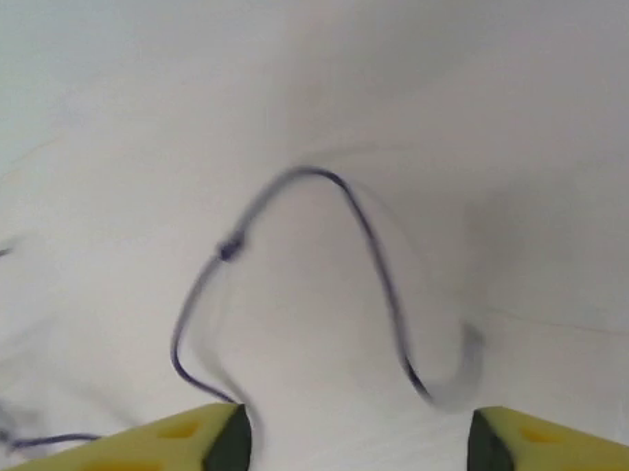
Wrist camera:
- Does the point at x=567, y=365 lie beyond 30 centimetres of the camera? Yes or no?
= No.
